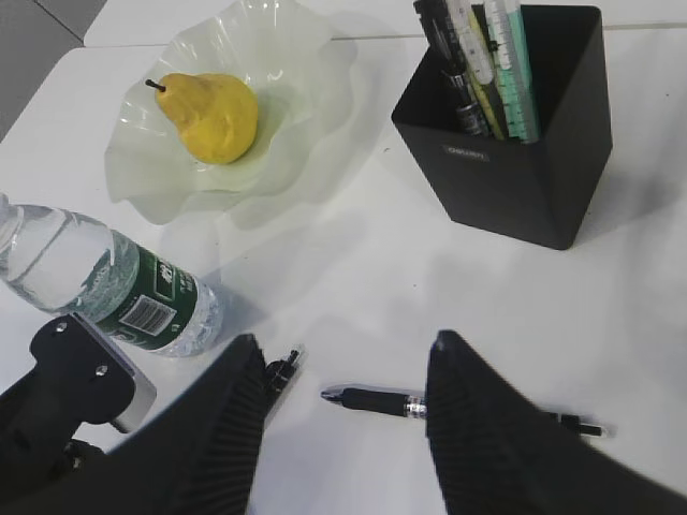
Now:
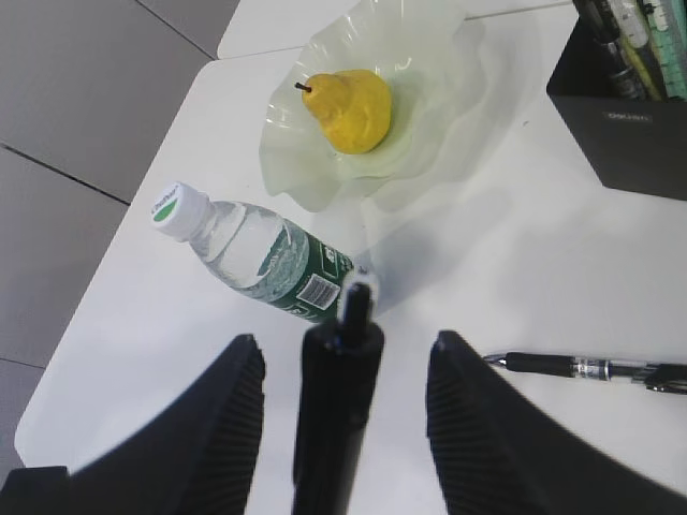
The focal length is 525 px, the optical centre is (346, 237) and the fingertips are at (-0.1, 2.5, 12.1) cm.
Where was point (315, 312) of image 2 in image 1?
[144, 338]
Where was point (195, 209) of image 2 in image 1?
out of view
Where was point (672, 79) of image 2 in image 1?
[513, 120]
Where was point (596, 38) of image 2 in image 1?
[444, 69]
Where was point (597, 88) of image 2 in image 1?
[442, 120]
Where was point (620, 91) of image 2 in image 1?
[465, 126]
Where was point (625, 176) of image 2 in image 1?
[469, 212]
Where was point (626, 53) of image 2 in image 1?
[473, 88]
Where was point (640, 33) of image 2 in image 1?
[485, 70]
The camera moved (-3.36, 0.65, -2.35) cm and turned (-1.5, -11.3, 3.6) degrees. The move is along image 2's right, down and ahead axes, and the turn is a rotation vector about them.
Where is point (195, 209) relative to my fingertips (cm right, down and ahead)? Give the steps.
Match in image 1: out of view, so can't triangulate
Depth by eye: about 31.2 cm
Right of the camera = (x - centre x) * depth / focal length = (195 - 346) * 31.2 / 525 = -9.0 cm
Down from the camera = (y - centre y) * depth / focal length = (209 - 237) * 31.2 / 525 = -1.7 cm
Offset = (right, down, depth) - fingertips = (-9.0, -1.7, 31.2) - (-0.1, 2.5, 12.1) = (-8.9, -4.2, 19.1) cm
If I closed now, would that point be between the fingertips? no
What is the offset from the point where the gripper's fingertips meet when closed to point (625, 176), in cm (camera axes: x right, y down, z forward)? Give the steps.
Match in image 1: (469, 212)
Lens distortion: too large to triangulate
Depth by eye: about 30.4 cm
Right of the camera: about 16.0 cm
Down from the camera: about -3.5 cm
Offset = (right, down, depth) - fingertips = (16.0, -3.5, 30.4) - (-0.1, 2.5, 12.1) = (16.1, -6.0, 18.3) cm
If I closed now, would that point be between the fingertips? no
